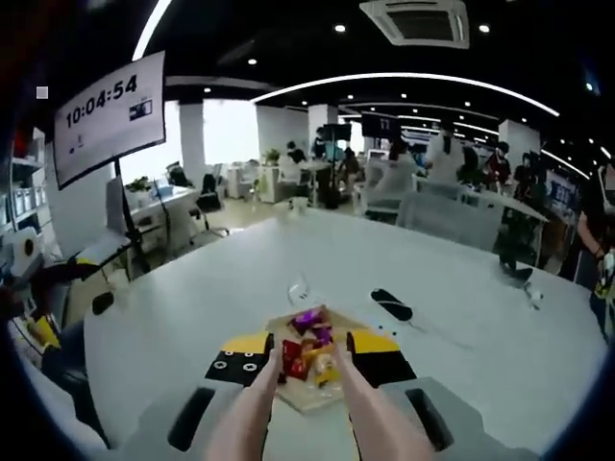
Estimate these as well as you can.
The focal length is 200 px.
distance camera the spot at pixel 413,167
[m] 1.78 m
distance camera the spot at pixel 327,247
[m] 0.71 m
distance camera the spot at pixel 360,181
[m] 4.04 m
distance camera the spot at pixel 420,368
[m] 0.27 m
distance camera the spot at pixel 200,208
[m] 2.10 m
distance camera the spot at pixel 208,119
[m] 3.91 m
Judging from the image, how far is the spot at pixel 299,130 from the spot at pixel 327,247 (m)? 6.37 m
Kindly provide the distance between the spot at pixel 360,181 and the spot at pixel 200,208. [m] 3.15 m
